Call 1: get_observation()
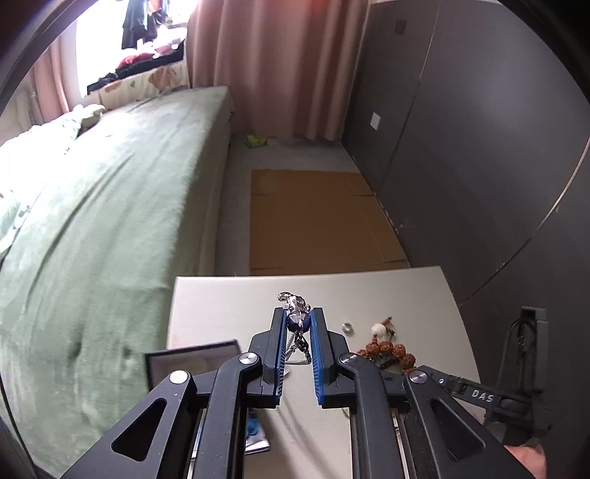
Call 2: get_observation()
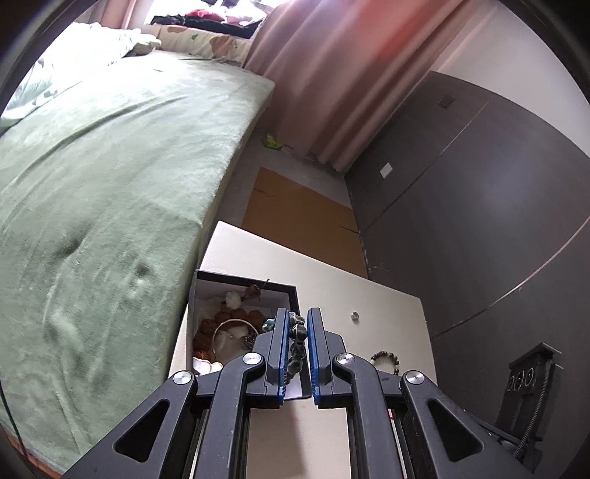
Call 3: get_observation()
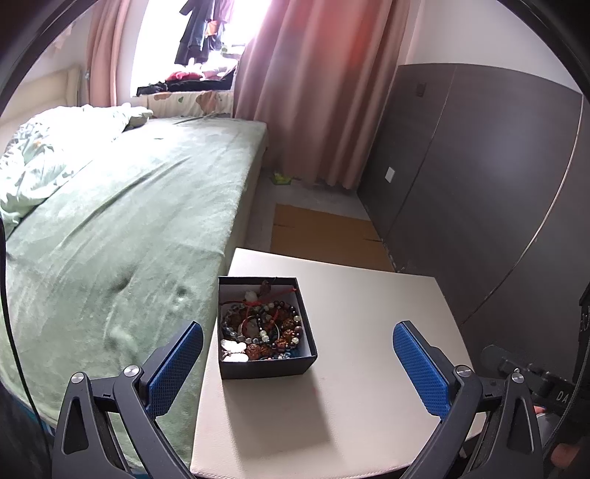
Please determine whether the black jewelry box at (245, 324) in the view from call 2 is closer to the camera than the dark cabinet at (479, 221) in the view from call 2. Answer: yep
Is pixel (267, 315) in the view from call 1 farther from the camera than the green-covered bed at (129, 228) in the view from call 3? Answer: nope
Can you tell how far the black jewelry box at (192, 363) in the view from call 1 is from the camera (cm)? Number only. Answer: 20.3
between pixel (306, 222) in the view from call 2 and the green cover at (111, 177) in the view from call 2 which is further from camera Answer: pixel (306, 222) in the view from call 2
